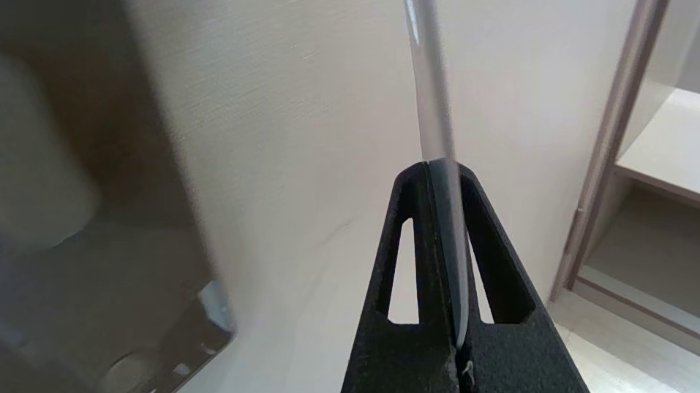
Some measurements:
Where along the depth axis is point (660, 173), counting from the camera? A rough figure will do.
I'd estimate 82 centimetres.
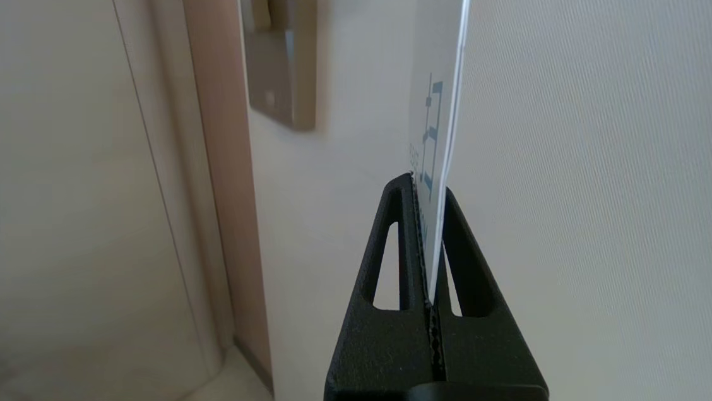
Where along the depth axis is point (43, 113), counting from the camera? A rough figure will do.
I'd estimate 49 centimetres.
